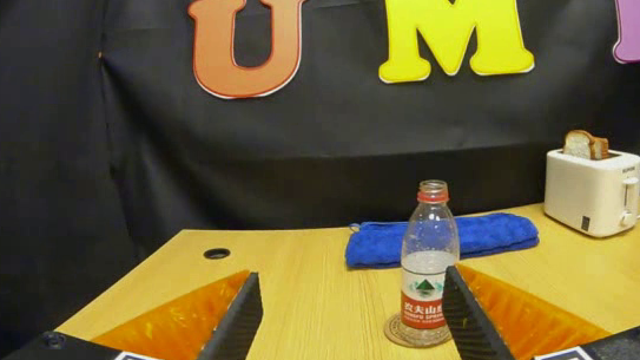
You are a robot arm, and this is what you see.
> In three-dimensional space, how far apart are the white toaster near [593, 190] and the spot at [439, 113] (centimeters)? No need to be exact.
It's about 35 cm.
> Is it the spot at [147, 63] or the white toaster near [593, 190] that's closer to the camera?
The white toaster near [593, 190].
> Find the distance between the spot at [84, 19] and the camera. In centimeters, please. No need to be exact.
Roughly 71 cm from the viewpoint.
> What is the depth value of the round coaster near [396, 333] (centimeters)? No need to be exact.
It's 40 cm away.
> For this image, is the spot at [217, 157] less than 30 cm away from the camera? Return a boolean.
False
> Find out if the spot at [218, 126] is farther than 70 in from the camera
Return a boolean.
False
